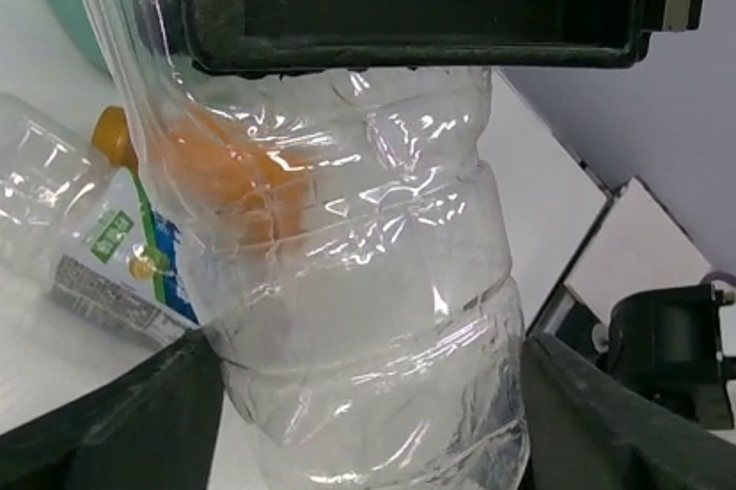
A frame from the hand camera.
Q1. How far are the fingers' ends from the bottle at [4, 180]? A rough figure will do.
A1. 9 in

